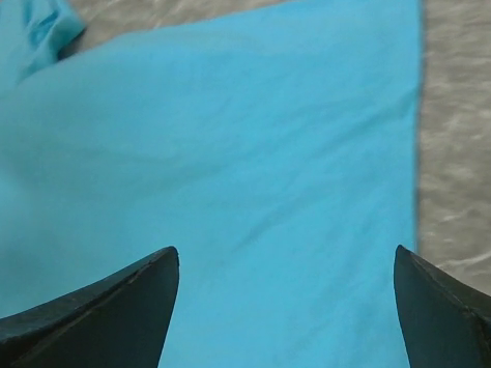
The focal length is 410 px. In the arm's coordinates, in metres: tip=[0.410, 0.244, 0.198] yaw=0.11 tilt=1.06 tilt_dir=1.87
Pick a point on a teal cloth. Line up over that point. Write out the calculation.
Teal cloth: at (244, 141)
Spot straight below the gripper: (370, 265)
Offset right in the picture ≈ -0.110 m
Offset up in the picture ≈ 0.112 m
Picture right, in the arm's axes = (cos(yaw), sin(yaw)) = (cos(0.11), sin(0.11)) = (0.994, 0.110)
Picture up, in the arm's axes = (-sin(yaw), cos(yaw)) = (-0.110, 0.994)
Move = offset right × picture right + offset up × picture up = -0.110 × (0.994, 0.110) + 0.112 × (-0.110, 0.994) = (-0.122, 0.099) m
Goal = tip + move = (0.410, 0.244) + (-0.122, 0.099) = (0.288, 0.343) m
Length of the move = √((-0.122)² + 0.099²) = 0.157 m
Lined up to begin with (within 0.02 m)? 0.157 ≥ 0.02, so no
